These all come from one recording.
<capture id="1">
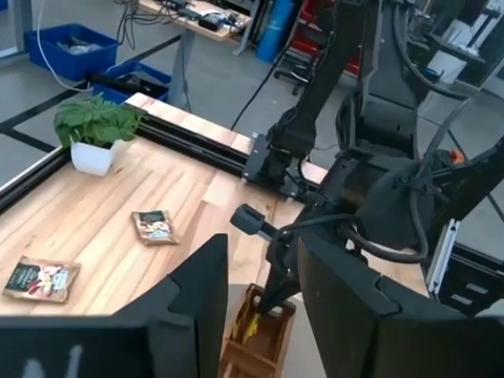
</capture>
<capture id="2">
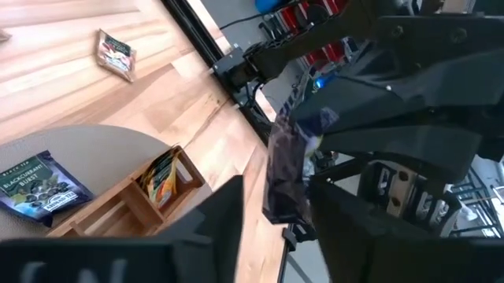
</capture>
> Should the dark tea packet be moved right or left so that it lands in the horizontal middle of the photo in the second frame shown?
Right.
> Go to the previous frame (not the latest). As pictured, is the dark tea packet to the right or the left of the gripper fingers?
Left.
